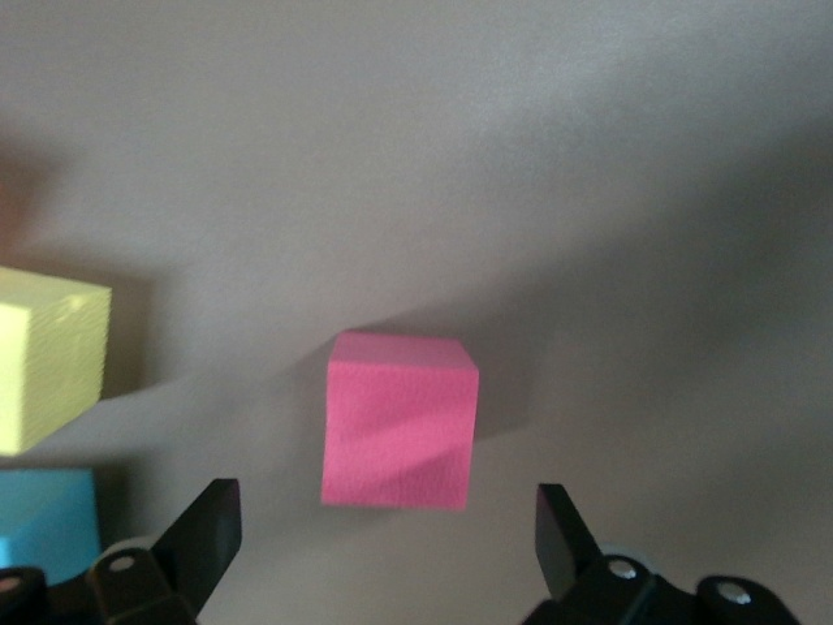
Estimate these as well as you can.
<question>Fingertips: closer than 30 mm to the red block at pixel (400, 419)?
[A] Yes
[B] No</question>
<answer>[B] No</answer>
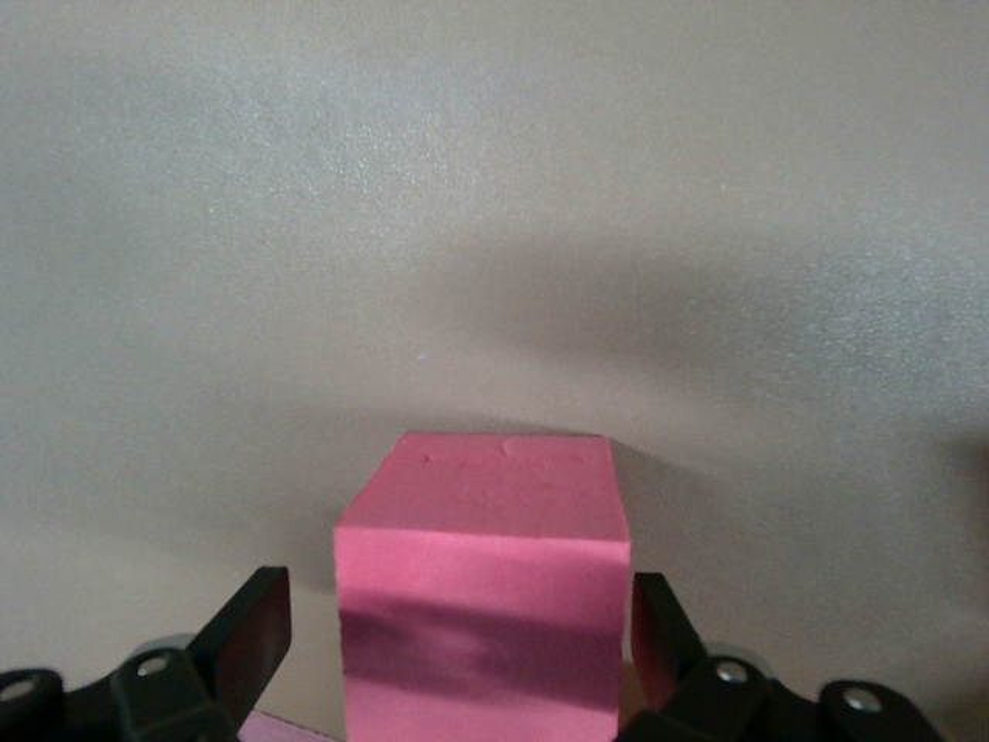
<question>Fingertips: closer than 120 mm to the red block at pixel (482, 597)?
[A] Yes
[B] No</question>
<answer>[A] Yes</answer>
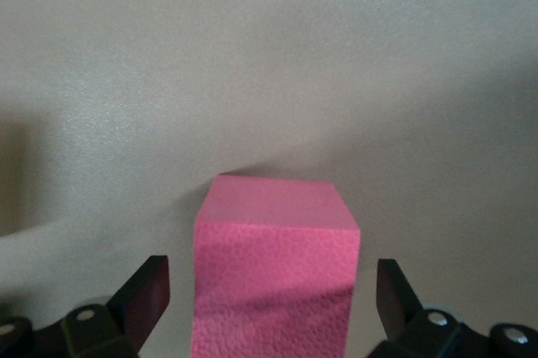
<question>Fingertips: closer than 16 mm to the red block at pixel (275, 276)?
[A] No
[B] Yes</question>
<answer>[A] No</answer>
